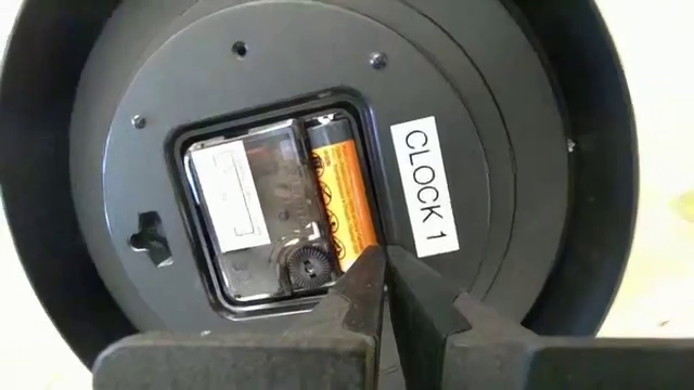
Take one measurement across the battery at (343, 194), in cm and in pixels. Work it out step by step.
Actual span ≈ 1.2 cm
Edges: (324, 199), (365, 190)
Apparent span = √((365 − 324)² + (199 − 190)²) = 42 px
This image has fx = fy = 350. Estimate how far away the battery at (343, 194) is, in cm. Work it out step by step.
Distance from the camera = focal length × actual span ÷ apparent span = 350 × 1.2 ÷ 42 = 10.0 cm
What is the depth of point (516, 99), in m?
0.103
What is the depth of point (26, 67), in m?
0.107
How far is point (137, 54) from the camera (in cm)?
10.8
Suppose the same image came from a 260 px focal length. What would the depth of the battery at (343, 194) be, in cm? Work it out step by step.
Distance from the camera = focal length × actual span ÷ apparent span = 260 × 1.2 ÷ 42 = 7.4 cm
